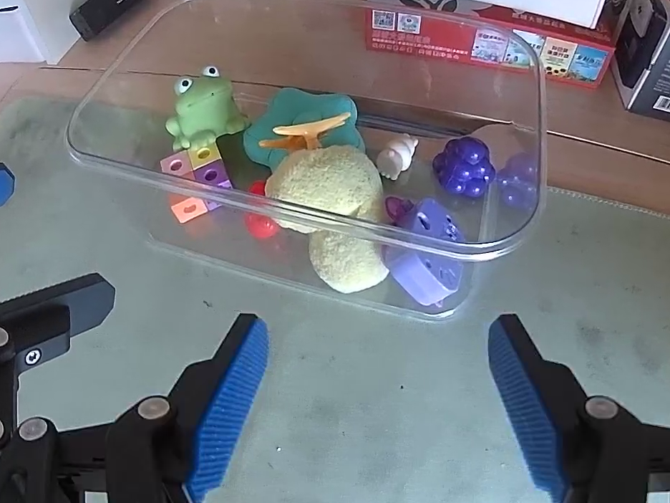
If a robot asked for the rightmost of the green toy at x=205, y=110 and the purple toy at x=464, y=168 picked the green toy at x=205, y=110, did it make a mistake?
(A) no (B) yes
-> (B) yes
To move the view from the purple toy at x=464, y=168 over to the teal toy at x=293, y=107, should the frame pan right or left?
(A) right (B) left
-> (B) left
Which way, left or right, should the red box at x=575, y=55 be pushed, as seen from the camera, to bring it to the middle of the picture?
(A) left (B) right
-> (A) left
